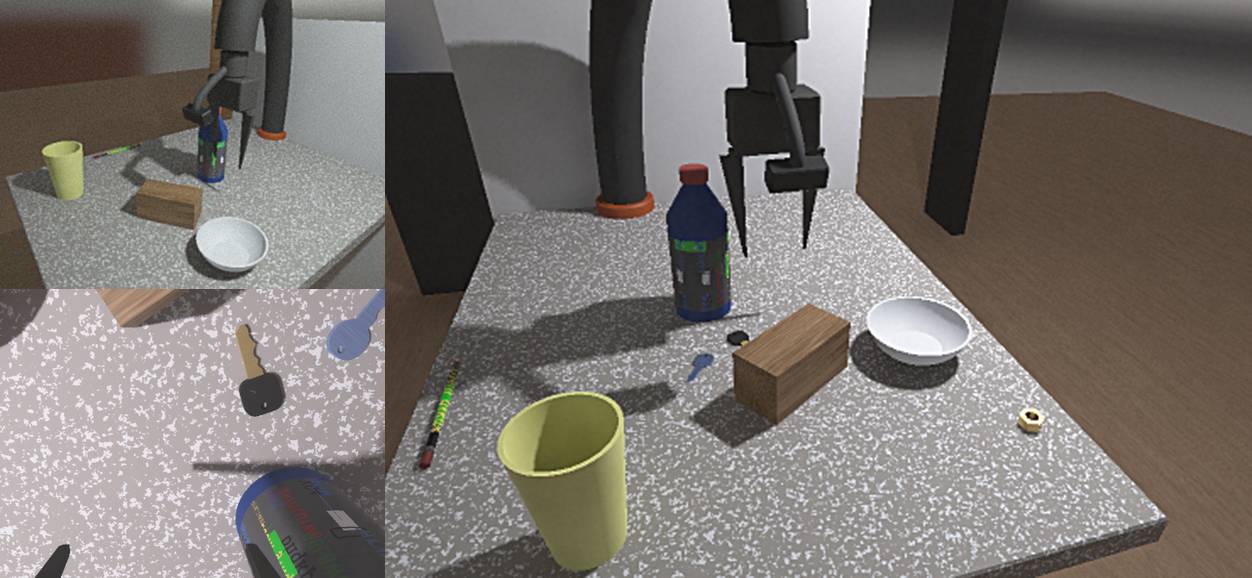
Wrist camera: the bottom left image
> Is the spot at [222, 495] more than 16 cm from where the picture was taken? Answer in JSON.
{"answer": true}
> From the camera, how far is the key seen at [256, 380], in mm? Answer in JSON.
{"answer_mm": 183}
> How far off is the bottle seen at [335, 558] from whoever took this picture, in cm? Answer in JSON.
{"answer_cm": 12.8}
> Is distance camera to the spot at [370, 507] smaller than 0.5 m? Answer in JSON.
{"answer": true}
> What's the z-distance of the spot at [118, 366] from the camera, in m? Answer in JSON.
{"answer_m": 0.179}
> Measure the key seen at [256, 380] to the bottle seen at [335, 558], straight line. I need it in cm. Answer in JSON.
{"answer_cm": 9.4}
